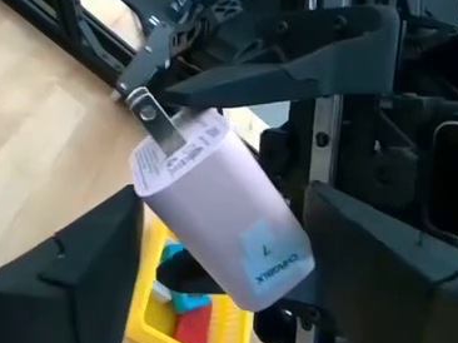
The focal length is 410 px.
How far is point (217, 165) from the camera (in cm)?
10.6
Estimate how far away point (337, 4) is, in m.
0.163
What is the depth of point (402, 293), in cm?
6.5
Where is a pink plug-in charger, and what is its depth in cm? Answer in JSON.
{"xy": [205, 187], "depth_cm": 10.6}
